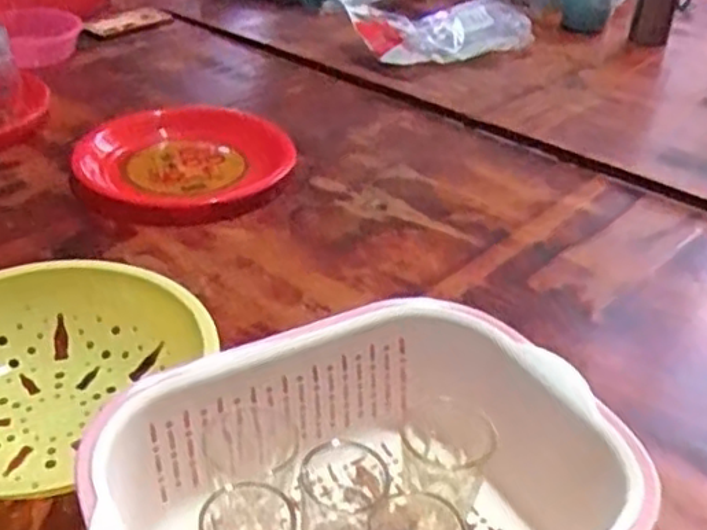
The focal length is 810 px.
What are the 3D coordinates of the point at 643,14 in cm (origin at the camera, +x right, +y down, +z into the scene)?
(48.4, -42.0, 138.2)

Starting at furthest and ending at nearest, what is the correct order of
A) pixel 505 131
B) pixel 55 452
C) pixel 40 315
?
pixel 505 131 > pixel 40 315 > pixel 55 452

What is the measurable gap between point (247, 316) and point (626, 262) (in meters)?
0.401

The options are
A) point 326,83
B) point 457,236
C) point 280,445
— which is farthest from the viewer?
point 326,83

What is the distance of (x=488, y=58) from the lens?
133.4cm

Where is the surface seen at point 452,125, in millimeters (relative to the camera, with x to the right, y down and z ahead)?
(139, -196, 1151)

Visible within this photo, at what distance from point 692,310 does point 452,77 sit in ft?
1.926

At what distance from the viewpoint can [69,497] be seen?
557 mm

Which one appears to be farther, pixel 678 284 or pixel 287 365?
pixel 678 284

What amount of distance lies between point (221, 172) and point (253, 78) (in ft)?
1.146

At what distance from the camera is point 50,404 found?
2.128 ft

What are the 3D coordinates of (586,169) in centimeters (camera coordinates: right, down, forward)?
(29.4, -12.1, 104.4)

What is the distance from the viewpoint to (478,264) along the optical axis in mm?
847

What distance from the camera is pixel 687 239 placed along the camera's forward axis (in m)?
0.913

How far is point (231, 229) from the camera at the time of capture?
0.861 metres

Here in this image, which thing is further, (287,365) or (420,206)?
(420,206)

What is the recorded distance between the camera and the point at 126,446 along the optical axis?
504 millimetres

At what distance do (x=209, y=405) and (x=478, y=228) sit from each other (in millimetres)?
458

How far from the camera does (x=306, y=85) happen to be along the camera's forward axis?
1286 millimetres

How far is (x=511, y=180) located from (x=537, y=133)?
16.1 centimetres

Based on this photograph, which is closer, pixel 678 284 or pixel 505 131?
pixel 678 284

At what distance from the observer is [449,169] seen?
1.067 m

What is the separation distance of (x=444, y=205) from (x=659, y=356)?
29.4 cm
